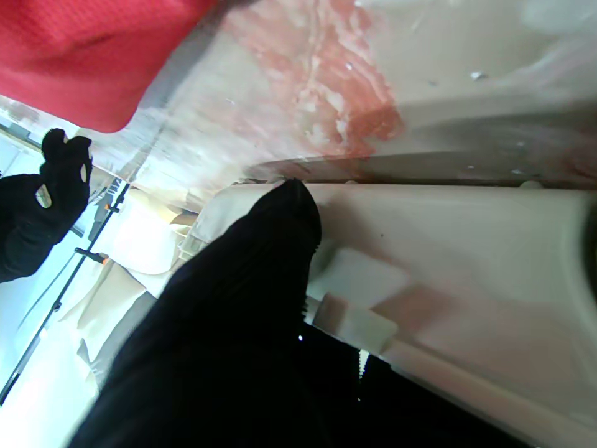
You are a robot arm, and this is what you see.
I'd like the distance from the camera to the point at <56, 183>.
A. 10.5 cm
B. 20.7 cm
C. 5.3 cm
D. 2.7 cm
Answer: B
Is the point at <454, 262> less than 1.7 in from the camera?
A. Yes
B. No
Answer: B
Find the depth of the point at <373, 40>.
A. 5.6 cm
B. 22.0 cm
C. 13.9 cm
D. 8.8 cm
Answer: D
